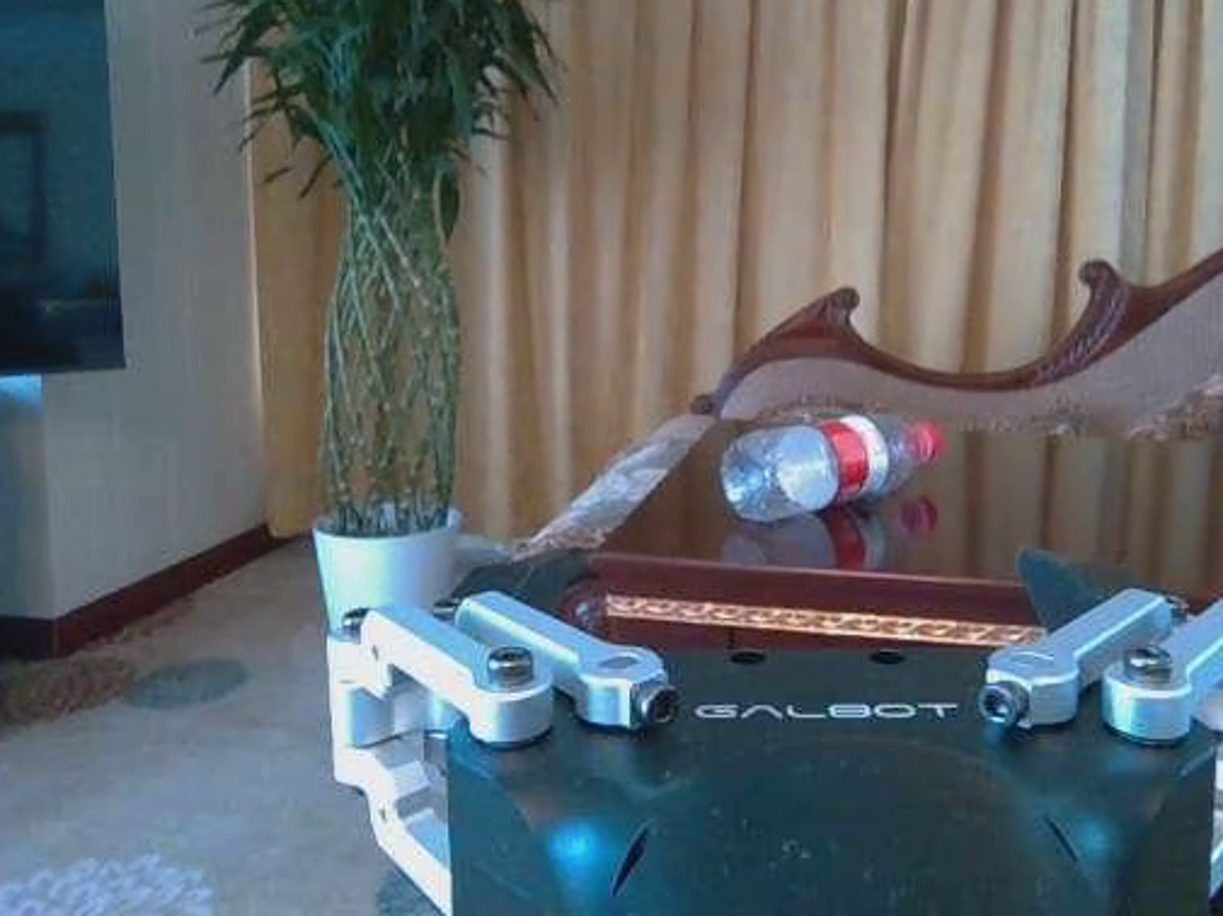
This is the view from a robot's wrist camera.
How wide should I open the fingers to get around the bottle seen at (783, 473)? 59mm.
